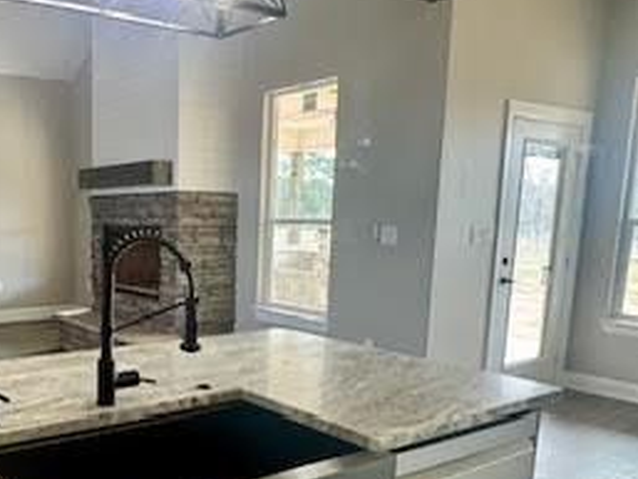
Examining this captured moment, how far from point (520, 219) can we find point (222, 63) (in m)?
2.62

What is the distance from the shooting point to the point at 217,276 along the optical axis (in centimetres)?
588

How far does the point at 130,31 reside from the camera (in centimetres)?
610

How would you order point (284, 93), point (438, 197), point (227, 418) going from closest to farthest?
1. point (227, 418)
2. point (438, 197)
3. point (284, 93)

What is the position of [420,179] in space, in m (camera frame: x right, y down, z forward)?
(0.56, -0.34, 4.66)

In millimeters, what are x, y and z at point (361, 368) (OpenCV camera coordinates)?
(106, 405, 2149)

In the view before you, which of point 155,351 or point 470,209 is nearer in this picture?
point 155,351

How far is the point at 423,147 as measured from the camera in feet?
15.3

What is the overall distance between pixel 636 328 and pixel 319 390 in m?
4.41

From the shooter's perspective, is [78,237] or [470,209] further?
[78,237]

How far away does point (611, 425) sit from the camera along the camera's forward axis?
4945mm

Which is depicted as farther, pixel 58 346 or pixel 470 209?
pixel 58 346

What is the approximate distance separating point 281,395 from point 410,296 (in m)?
2.97

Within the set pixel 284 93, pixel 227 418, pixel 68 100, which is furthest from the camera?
pixel 68 100

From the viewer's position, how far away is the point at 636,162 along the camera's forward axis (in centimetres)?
575

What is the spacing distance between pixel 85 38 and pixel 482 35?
4.73 meters

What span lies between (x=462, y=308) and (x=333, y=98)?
180 cm

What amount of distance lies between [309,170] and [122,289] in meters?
2.14

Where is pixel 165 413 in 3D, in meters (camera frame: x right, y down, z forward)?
(-0.39, 0.44, 1.64)

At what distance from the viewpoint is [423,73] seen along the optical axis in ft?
15.4

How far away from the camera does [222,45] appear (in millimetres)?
5836

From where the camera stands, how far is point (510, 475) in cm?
195

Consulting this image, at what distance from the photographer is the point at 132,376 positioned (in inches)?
65.0
